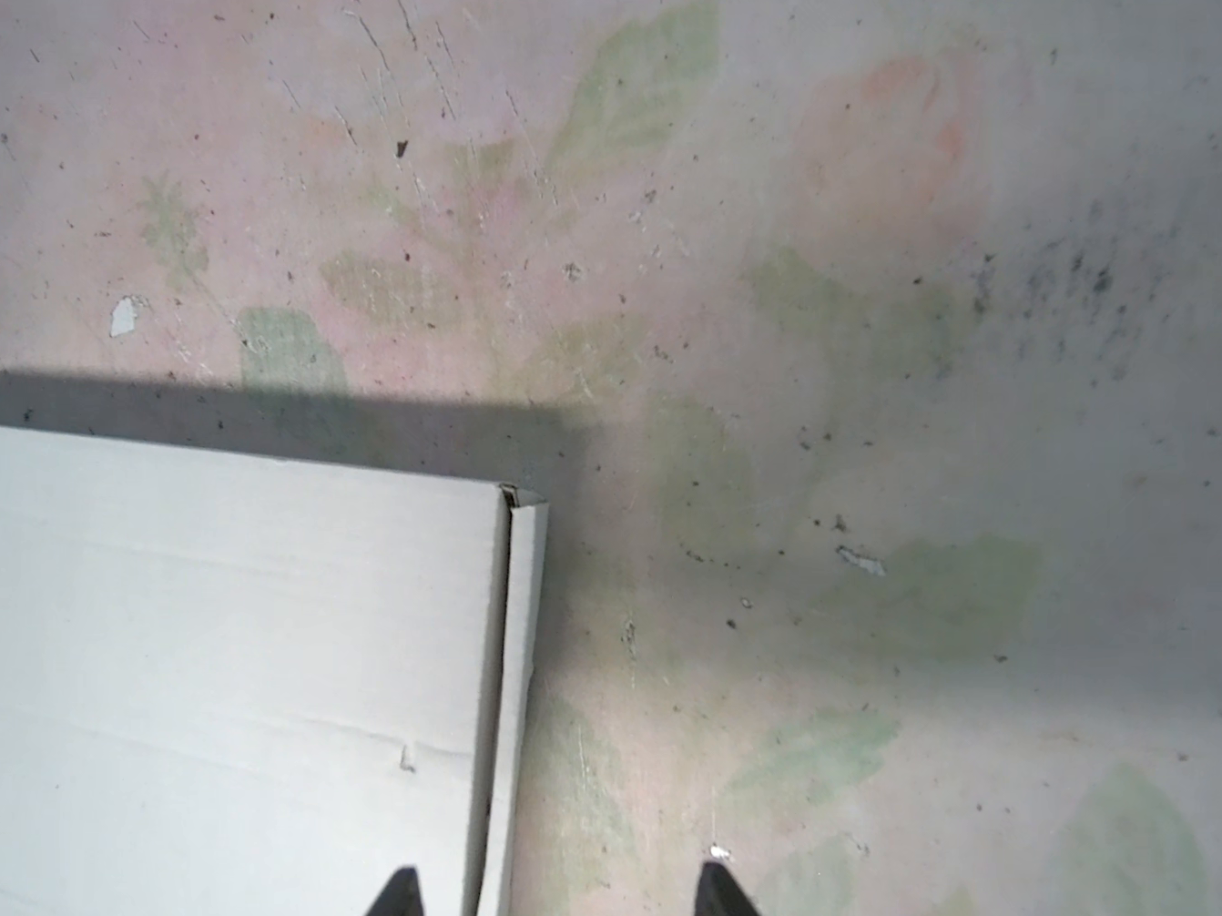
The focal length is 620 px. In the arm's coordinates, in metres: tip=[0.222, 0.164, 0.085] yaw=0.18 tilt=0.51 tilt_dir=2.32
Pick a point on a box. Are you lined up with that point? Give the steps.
Box: pixel (191, 683)
Where the gripper would land: (624, 733)
Gap right in the image ≈ -0.109 m
Gap up in the image ≈ 0.013 m
Image right, in the arm's axes = (cos(yaw), sin(yaw)) = (cos(0.18), sin(0.18)) = (0.984, 0.179)
Image up, in the arm's axes = (-sin(yaw), cos(yaw)) = (-0.179, 0.984)
Move = gap right × image right + gap up × image up = -0.109 × (0.984, 0.179) + 0.013 × (-0.179, 0.984) = (-0.110, -0.007) m
Goal = tip + move = (0.222, 0.164) + (-0.110, -0.007) = (0.112, 0.157) m
Length of the move = √((-0.110)² + (-0.007)²) = 0.110 m
Lined up (within 0.02 m)? 0.110 ≥ 0.02, so no
